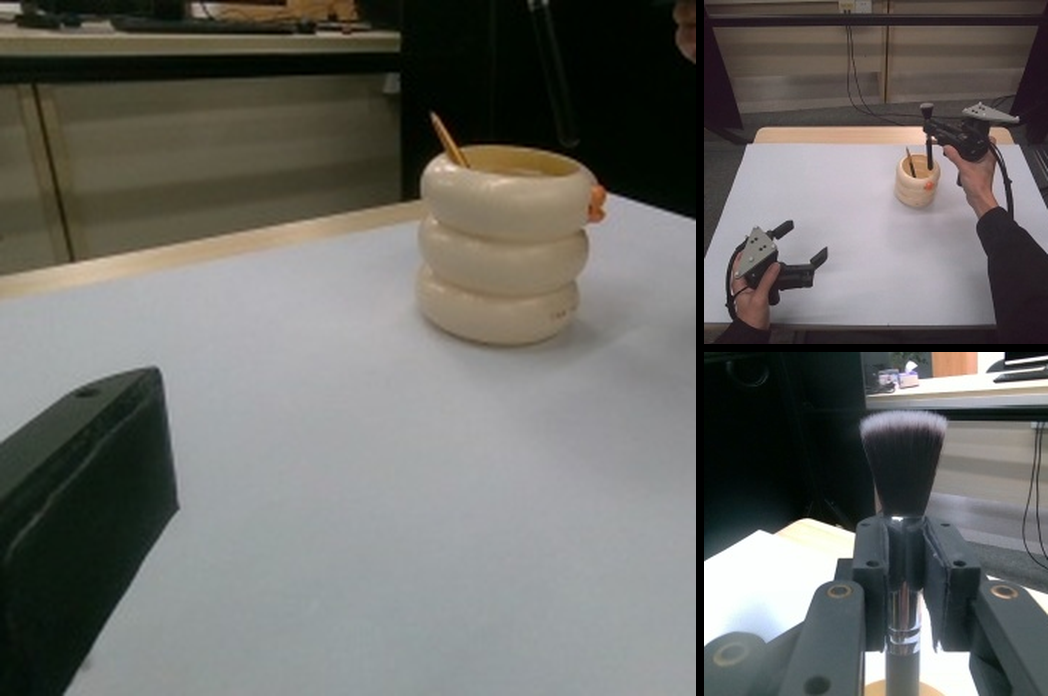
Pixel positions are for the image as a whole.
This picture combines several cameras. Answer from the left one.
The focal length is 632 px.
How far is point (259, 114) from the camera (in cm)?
165.2
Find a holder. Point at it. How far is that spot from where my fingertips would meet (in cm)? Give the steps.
Where the fingertips would meet: pixel (460, 390), depth ~ 11.4 cm
Holder: pixel (503, 242), depth ~ 34.1 cm
Ahead = object depth - fingertip depth = 34.1 - 11.4 = 22.7 cm
Right of the fingertips ~ 4.3 cm
Down from the fingertips ~ -6.5 cm
Distance = sqrt(ahead**2 + right**2 + down**2) = sqrt(22.7**2 + 4.3**2 + (-6.5)**2) = 24.0 cm
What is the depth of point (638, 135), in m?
1.185
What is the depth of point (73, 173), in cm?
141.7
